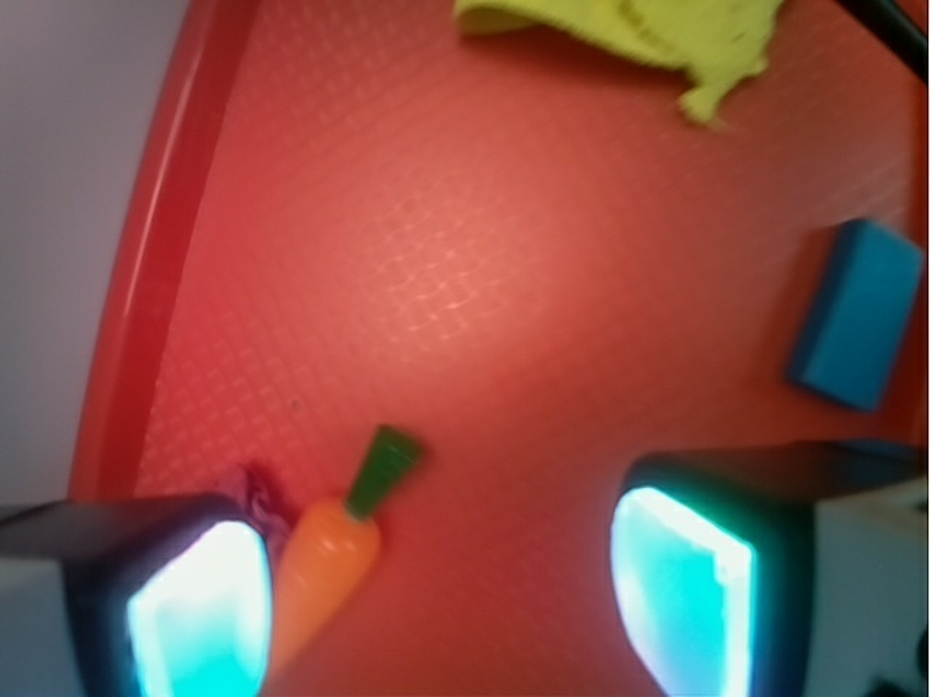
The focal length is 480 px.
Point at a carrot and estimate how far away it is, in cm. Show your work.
Pixel: (334, 545)
Opposite edges: (295, 528), (367, 573)
Size in pixels = √((367 − 295)² + (573 − 528)²) = 85 px
True size ≈ 2.8 cm
Distance from the camera = focal length × true size / size in pixels = 480 × 2.8 / 85 = 15.8 cm
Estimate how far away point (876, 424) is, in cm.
15.9
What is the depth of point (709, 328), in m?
0.163
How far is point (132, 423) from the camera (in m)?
0.176
